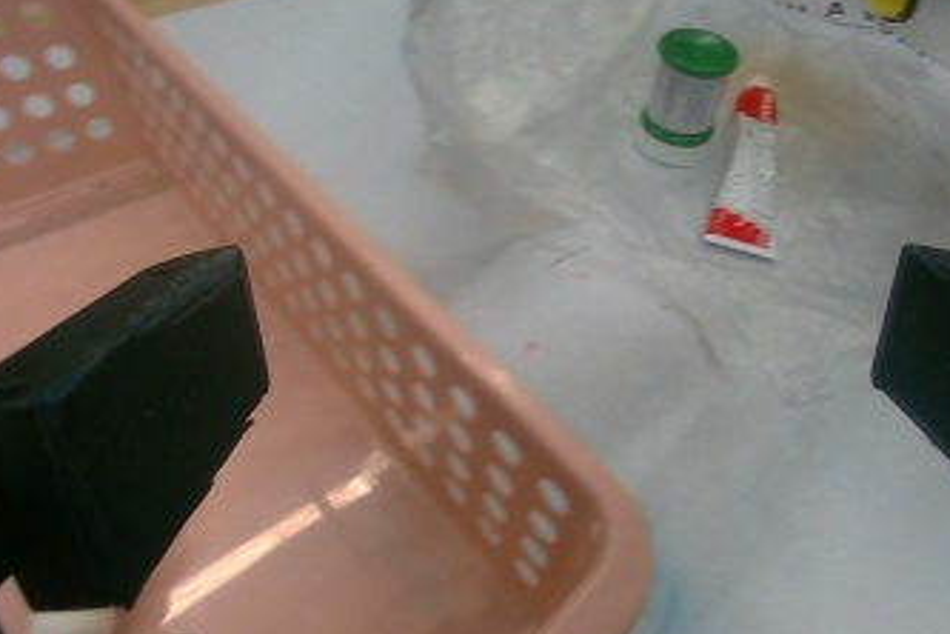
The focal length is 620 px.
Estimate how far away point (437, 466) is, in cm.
17.7
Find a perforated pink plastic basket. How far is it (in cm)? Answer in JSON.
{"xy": [415, 521], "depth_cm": 19.0}
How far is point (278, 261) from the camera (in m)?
0.201
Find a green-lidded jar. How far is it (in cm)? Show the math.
Position in the image: (700, 58)
Edge pixels: (658, 162), (705, 33)
Size in pixels = sqrt((705 - 658)^2 + (162 - 33)^2) = 137 px
Actual size: about 6.3 cm
Depth = focal length * actual size / size in pixels = 620 * 6.3 / 137 = 28.5 cm
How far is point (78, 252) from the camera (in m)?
0.243
